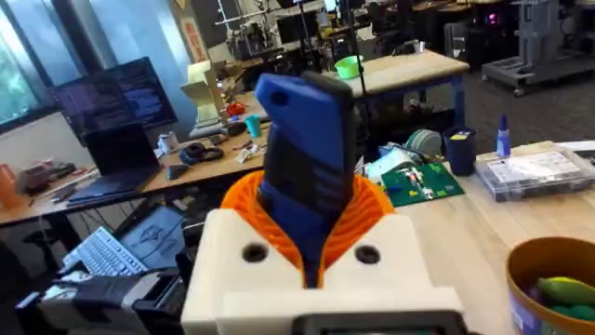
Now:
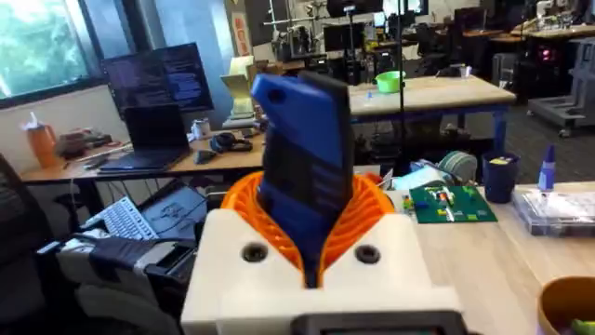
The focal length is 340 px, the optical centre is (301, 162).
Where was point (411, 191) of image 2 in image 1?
[382, 176]
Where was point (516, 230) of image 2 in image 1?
[482, 199]
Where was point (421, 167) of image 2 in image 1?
[389, 151]
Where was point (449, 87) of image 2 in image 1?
[406, 64]
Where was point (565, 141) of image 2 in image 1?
[520, 100]
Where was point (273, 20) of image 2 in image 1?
[225, 19]
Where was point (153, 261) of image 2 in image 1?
[140, 295]
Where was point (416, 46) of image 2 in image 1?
[369, 27]
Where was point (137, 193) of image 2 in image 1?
[112, 219]
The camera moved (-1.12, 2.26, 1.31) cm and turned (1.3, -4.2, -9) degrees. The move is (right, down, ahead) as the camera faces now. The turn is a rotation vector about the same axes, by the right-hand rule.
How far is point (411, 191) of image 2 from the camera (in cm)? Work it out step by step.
Match in image 1: (382, 176)
Lens distortion: small
Corrected for the turn = (382, 176) rotated by (-1.3, 4.2, 9) degrees = (405, 199)
Parallax in y = 199 - 191 = 8 px, too small to triangulate
Estimated depth ≈ 87.8 cm
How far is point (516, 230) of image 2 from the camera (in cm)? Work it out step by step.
Match in image 1: (482, 199)
Lens distortion: small
Corrected for the turn = (482, 199) rotated by (-1.3, 4.2, 9) degrees = (507, 240)
Parallax in y = 240 - 230 = 10 px
Pixels from centre = 240 - 162 = 78 px
Depth = (focal length · move down - pixels from centre · move ahead) / parallax = (340 · 2.26 - 78 · 1.31) / 10 = (768.4 - 102.18) / 10 = 666.22 / 10 = 66.6 cm
